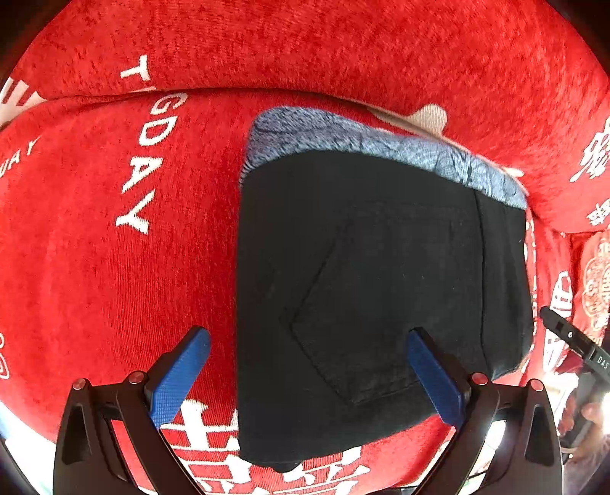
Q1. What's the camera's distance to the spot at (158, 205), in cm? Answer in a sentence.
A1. The camera sees the spot at (158, 205) at a depth of 19.9 centimeters.

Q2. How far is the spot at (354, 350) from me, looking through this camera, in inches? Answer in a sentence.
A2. The camera is separated from the spot at (354, 350) by 5.4 inches.

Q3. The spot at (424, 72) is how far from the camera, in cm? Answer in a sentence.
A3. The camera sees the spot at (424, 72) at a depth of 16.0 centimeters.

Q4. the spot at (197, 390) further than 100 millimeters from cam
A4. Yep.

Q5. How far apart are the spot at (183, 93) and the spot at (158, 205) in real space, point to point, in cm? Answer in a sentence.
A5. The straight-line distance between the spot at (183, 93) and the spot at (158, 205) is 15.4 centimeters.

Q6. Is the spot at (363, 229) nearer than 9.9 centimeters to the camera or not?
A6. Nope.

